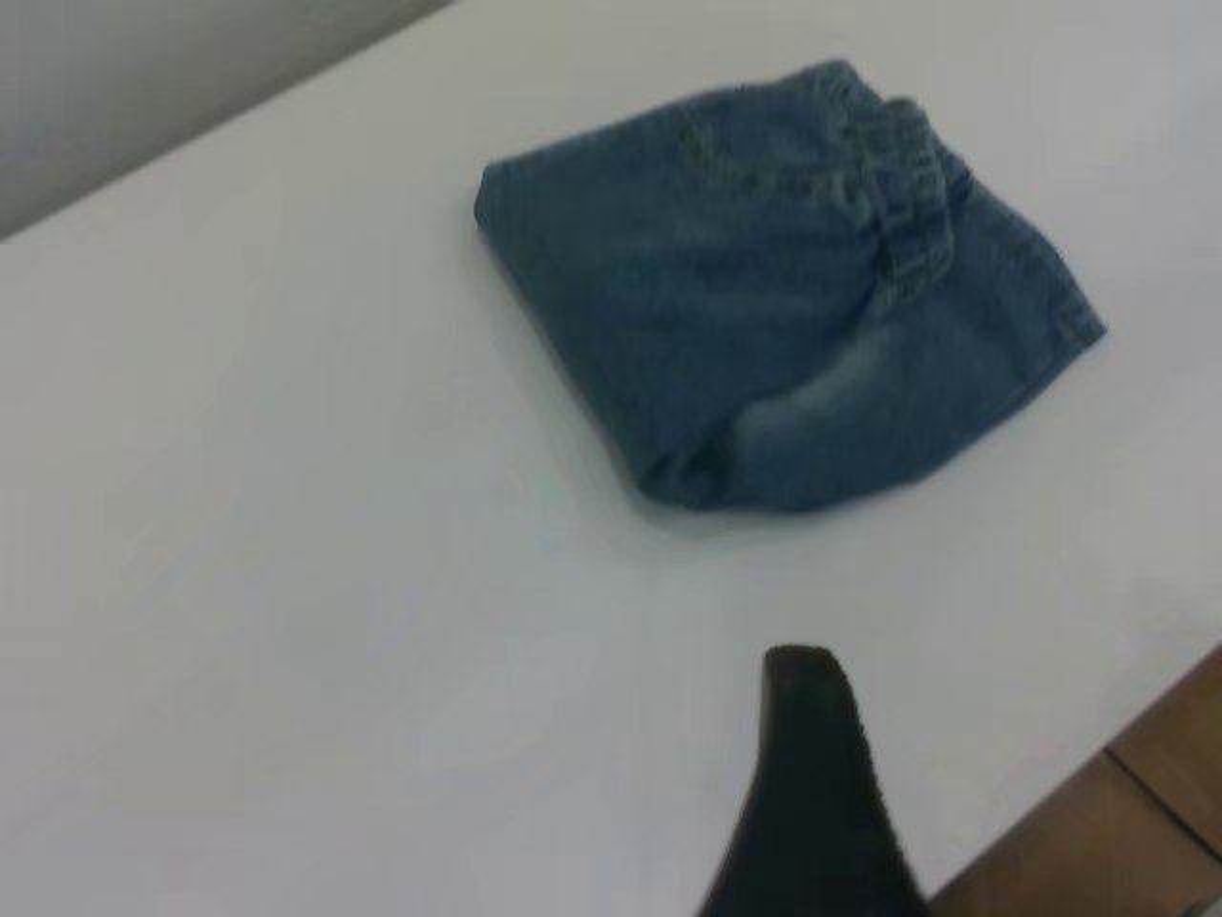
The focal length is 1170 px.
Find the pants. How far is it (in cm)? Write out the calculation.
Location: (764, 287)
Opposite edges: (583, 398), (963, 160)
Apparent size = sqrt((963 - 583)^2 + (398 - 160)^2) = 448 px
Actual size: about 24.6 cm
Depth = focal length * actual size / apparent size = 1170 * 24.6 / 448 = 64.2 cm
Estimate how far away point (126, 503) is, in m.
0.595
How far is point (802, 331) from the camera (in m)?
0.597
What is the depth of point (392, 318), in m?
0.642
